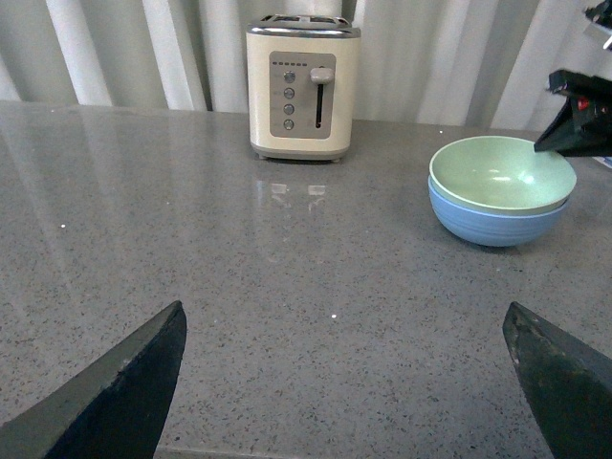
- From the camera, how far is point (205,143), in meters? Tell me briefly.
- The distance from the camera to point (205,143) is 0.631 m.
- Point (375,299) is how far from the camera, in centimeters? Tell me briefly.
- Measured from the camera, point (375,299) is 32.9 cm away.
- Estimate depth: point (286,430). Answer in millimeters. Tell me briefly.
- The range from the camera to point (286,430) is 228 mm.
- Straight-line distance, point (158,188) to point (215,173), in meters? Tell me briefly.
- From point (158,188) to point (215,173) it is 0.081 m.
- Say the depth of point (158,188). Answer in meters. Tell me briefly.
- The camera is separated from point (158,188) by 0.491 m.
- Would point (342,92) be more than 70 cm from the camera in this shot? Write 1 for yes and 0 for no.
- 0
